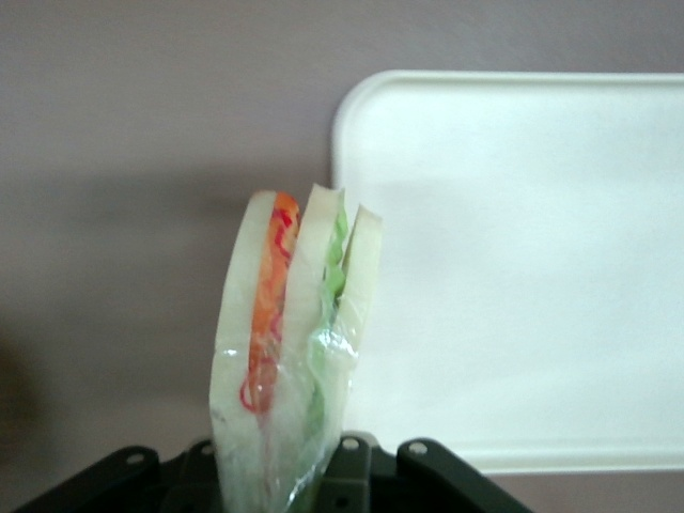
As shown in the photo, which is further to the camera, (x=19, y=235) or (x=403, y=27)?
(x=19, y=235)

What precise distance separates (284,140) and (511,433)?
0.830 ft

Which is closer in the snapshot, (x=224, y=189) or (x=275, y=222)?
(x=275, y=222)

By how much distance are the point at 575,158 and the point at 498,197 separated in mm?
50

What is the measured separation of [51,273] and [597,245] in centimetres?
34.0

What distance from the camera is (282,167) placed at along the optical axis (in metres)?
0.240

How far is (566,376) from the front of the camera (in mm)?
284

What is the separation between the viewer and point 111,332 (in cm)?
26.5

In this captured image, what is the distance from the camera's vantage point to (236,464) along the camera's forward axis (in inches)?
4.09

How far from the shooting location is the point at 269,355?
0.117 m

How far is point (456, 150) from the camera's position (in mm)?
241

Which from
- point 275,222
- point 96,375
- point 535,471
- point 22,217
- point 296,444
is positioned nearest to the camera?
point 296,444

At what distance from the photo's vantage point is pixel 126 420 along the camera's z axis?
28.3 centimetres

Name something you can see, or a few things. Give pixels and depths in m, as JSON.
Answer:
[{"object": "wrapped sandwich", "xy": [289, 353], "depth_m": 0.118}]

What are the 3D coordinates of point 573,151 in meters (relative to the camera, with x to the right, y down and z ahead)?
(0.135, -0.066, 0.244)

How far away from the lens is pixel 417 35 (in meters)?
0.224

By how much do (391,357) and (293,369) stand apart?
0.168 metres

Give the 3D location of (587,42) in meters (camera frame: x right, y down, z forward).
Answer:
(0.135, -0.122, 0.229)
